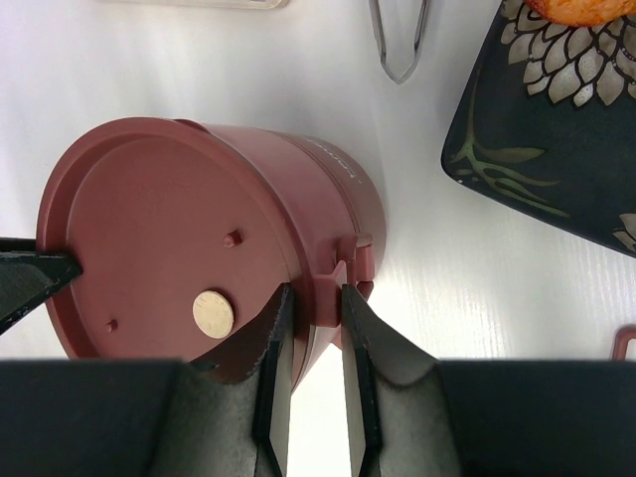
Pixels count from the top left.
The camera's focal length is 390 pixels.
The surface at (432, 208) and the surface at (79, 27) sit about 356 mm from each other.
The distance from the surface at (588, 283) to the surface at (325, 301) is 212 mm.
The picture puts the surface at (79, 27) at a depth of 353 mm.
